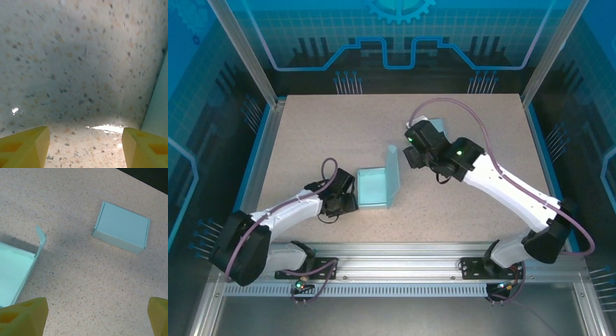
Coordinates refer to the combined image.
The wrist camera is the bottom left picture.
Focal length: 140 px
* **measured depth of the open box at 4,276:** 32.0 centimetres.
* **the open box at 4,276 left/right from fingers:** Left: 21.8 centimetres.
